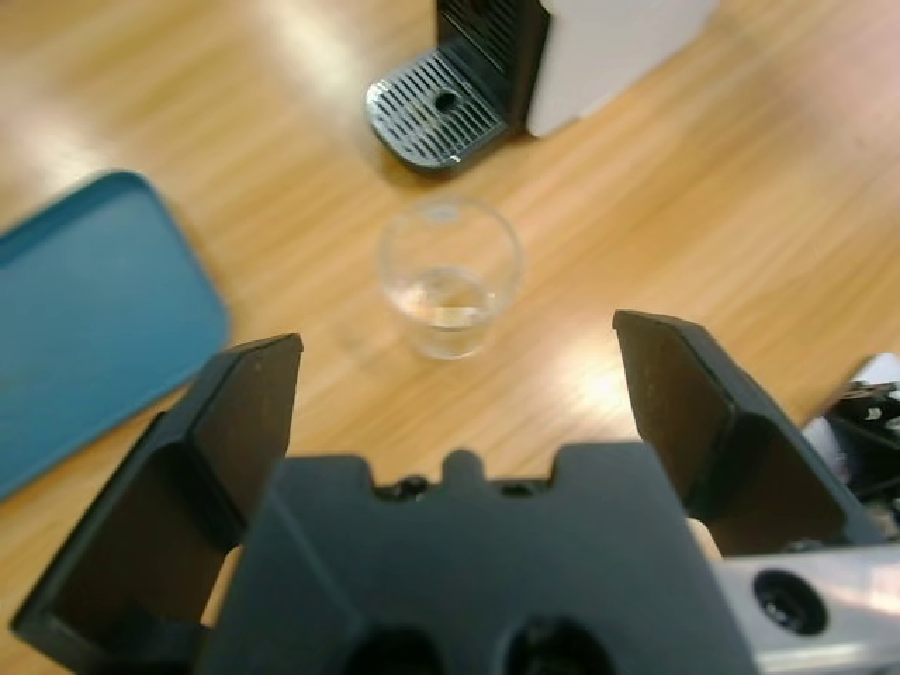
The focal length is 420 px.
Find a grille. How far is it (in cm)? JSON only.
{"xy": [429, 116], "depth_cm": 29.0}
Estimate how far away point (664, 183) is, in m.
0.313
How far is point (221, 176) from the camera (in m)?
0.304
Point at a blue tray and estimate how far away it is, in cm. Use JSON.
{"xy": [114, 315], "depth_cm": 27.7}
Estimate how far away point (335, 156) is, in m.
0.310
